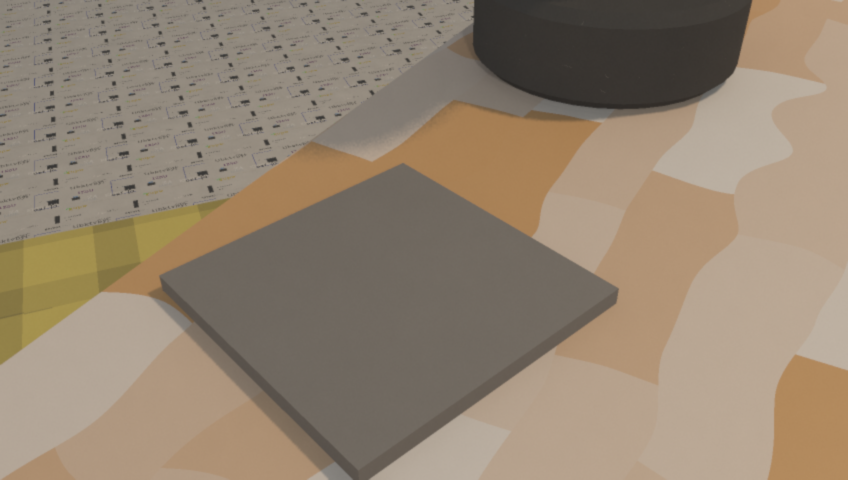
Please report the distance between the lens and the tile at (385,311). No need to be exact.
That's 197mm.
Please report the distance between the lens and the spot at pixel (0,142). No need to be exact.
That's 1963mm.
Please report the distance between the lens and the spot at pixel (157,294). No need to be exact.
That's 210mm.
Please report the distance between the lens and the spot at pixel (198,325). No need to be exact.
That's 201mm.
